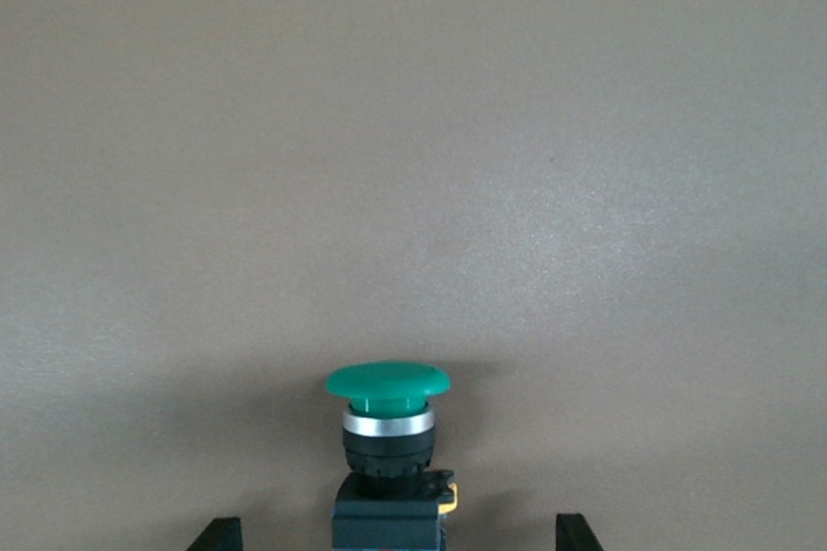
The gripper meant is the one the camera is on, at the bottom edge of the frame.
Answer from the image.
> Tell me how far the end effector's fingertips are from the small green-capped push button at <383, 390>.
Distance is 42 millimetres.
